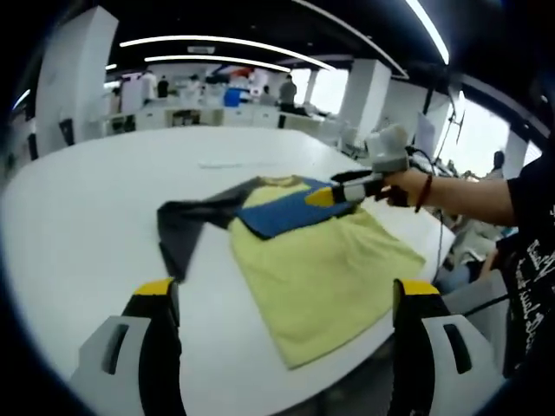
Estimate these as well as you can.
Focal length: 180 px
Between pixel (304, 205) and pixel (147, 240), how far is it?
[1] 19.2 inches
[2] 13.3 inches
2
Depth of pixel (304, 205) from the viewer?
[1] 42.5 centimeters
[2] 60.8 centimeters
1
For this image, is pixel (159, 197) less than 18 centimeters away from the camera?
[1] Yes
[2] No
2
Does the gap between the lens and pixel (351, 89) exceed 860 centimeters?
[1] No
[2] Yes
1
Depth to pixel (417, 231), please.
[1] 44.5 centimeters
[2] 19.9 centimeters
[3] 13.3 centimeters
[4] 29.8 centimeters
1
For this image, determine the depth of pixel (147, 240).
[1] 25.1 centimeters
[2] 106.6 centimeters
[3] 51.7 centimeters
1
